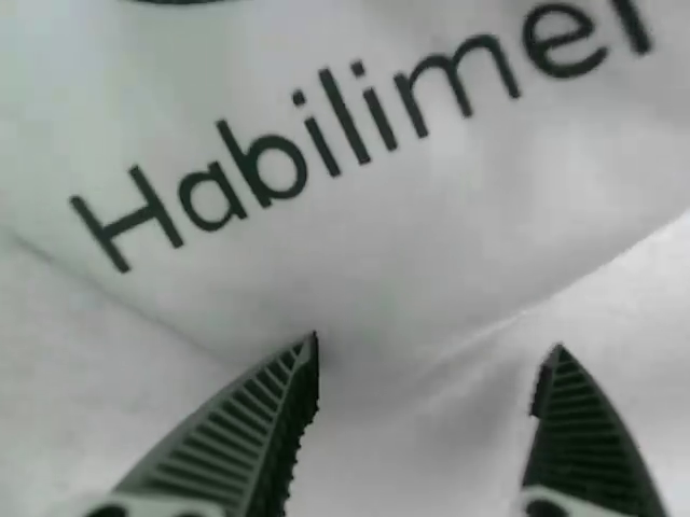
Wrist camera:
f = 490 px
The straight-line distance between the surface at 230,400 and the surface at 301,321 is 1.5 inches.
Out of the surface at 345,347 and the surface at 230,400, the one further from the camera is the surface at 345,347.
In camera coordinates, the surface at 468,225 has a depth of 4.8 inches.
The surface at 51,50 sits 4.4 inches from the camera.
